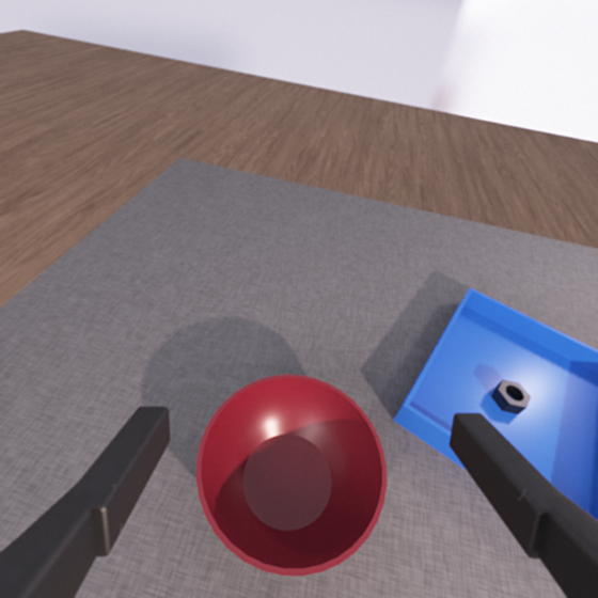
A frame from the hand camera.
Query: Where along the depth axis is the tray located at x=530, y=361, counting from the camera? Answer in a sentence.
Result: The range from the camera to the tray located at x=530, y=361 is 35.9 cm.
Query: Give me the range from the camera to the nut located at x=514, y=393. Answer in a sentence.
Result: Measured from the camera, the nut located at x=514, y=393 is 32.2 cm away.
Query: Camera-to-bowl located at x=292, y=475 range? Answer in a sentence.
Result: The bowl located at x=292, y=475 appears at a camera distance of 25.3 cm.
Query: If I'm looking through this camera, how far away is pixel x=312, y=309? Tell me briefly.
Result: Pixel x=312, y=309 is at a depth of 38.0 cm.
